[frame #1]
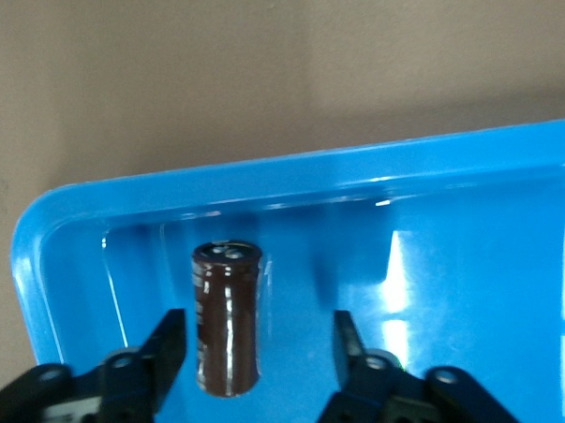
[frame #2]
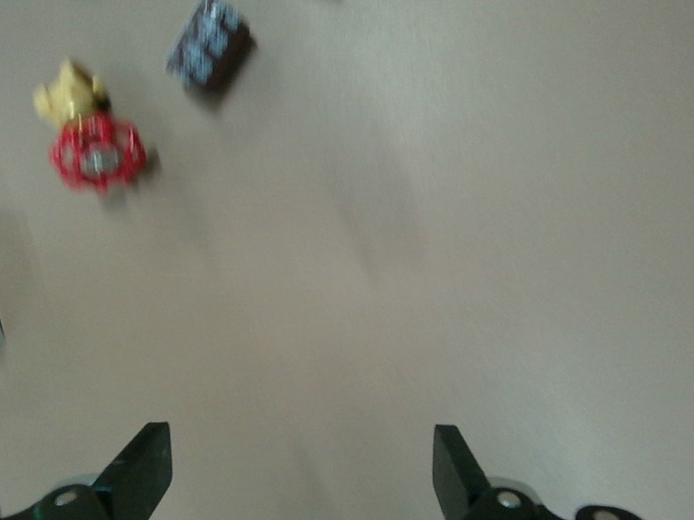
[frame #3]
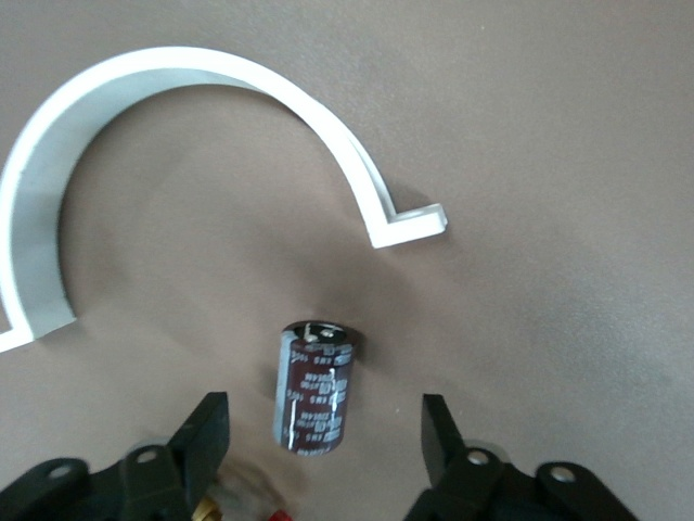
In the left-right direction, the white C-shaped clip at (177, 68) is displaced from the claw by 2.1 in left.
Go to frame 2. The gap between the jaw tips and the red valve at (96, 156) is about 7.8 in.
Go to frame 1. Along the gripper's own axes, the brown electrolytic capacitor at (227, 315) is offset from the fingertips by 0.4 in left, 0.7 in up and 0.7 in back.
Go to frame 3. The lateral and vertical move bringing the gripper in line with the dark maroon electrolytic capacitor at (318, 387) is 0.1 in left and 0.7 in up.
